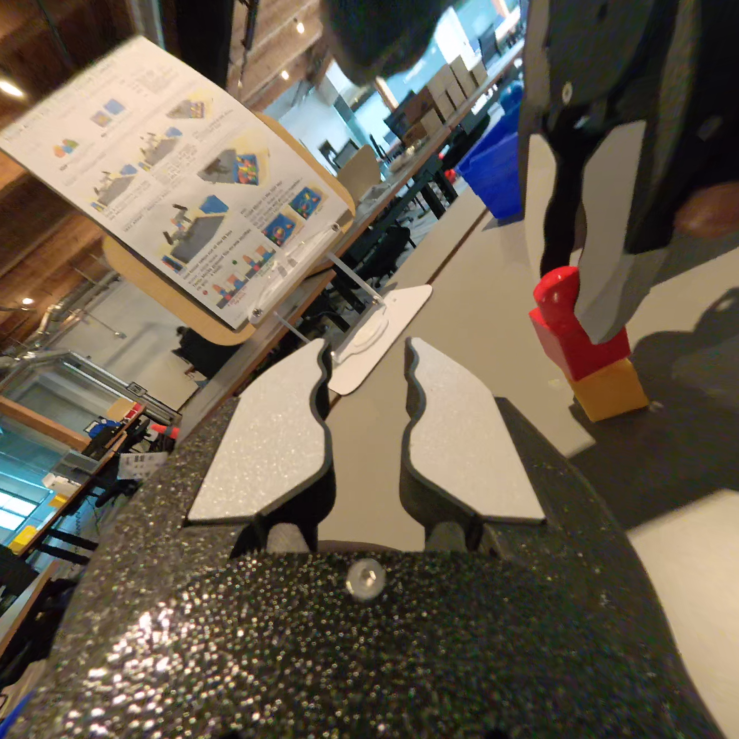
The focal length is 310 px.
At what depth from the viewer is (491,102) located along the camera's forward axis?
2213 millimetres

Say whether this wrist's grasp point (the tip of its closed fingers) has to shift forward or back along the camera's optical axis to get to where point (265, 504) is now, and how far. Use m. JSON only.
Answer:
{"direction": "back", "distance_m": 0.079}

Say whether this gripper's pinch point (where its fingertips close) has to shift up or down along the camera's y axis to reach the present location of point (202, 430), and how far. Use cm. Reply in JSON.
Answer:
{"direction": "down", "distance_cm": 2.6}

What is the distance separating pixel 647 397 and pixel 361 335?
40.3cm

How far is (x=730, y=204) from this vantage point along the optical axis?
9.2 centimetres

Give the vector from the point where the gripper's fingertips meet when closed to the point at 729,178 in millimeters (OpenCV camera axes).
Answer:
(108, -48, -51)

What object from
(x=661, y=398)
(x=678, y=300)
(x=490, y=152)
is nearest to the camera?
(x=661, y=398)

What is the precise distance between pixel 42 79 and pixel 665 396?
4957 mm

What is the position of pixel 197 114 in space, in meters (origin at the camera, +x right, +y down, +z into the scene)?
(-0.264, -0.391, 0.476)

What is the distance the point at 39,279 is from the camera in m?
4.893

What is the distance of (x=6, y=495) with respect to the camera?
4959 mm

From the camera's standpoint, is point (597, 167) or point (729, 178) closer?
point (729, 178)

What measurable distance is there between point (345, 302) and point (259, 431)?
9.875 feet

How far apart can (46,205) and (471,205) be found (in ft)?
19.590

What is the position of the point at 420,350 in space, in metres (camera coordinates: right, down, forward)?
(0.020, -0.007, 0.118)

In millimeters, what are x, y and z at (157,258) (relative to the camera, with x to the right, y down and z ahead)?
(-303, -159, 443)

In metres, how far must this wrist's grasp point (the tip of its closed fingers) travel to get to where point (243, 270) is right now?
0.411

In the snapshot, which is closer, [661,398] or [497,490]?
[497,490]

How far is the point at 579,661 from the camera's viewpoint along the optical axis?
4.2cm

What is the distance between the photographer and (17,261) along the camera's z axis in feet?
14.019

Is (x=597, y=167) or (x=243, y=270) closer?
(x=597, y=167)

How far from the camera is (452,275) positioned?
47.8cm

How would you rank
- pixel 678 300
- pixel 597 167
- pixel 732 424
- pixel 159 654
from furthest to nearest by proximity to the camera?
pixel 678 300
pixel 732 424
pixel 597 167
pixel 159 654

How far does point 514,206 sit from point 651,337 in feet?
1.083

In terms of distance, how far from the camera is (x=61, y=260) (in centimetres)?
492.8

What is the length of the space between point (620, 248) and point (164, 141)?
1.986 ft

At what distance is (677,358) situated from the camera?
0.625ft
